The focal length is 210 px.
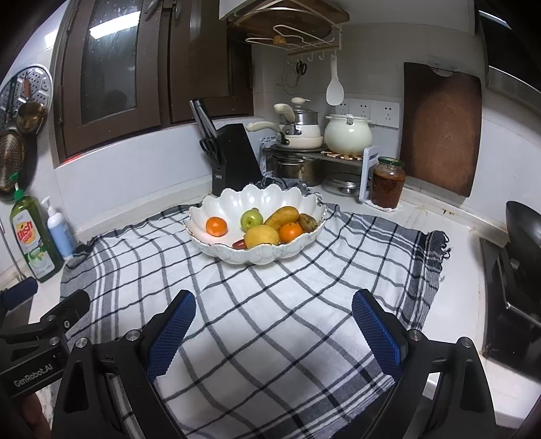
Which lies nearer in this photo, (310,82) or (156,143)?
(156,143)

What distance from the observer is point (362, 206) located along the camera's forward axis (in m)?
0.585

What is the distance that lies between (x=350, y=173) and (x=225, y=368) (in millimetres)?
724

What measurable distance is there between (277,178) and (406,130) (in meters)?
0.474

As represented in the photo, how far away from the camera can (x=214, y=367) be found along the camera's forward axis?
8.00 inches

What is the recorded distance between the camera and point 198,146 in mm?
622

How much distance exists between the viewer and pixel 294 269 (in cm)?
35.7

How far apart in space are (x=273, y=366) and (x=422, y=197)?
2.221 ft

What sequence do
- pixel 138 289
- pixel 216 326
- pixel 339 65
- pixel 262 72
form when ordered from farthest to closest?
1. pixel 262 72
2. pixel 339 65
3. pixel 138 289
4. pixel 216 326

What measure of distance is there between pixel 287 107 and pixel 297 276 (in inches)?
18.26

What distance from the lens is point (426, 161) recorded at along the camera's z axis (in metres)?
0.495

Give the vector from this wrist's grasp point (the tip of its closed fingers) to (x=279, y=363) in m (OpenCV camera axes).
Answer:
(0.006, 0.121, 0.086)

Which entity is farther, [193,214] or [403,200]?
[403,200]

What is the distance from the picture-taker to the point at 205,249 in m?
0.339

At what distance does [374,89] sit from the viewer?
53.1 centimetres

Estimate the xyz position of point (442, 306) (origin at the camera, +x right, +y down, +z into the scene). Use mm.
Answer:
(284, 125, 248)

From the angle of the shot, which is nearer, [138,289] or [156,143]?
[138,289]

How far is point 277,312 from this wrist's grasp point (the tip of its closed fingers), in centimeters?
16.9

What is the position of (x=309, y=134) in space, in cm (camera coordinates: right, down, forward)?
(12.4, -33.2, 64.6)

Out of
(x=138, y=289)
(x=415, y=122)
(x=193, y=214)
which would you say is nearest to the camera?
(x=138, y=289)

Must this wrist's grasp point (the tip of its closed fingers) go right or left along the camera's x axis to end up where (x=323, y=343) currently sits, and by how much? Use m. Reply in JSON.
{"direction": "right", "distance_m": 0.064}

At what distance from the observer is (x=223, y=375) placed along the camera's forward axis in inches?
7.69

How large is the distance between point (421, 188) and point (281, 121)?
548 millimetres

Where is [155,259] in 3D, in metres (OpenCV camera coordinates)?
(-0.247, 0.058, 0.385)

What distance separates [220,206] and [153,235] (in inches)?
7.68

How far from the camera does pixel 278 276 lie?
0.344m

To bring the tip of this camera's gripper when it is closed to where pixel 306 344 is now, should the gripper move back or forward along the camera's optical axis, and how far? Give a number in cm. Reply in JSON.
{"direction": "forward", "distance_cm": 10.8}
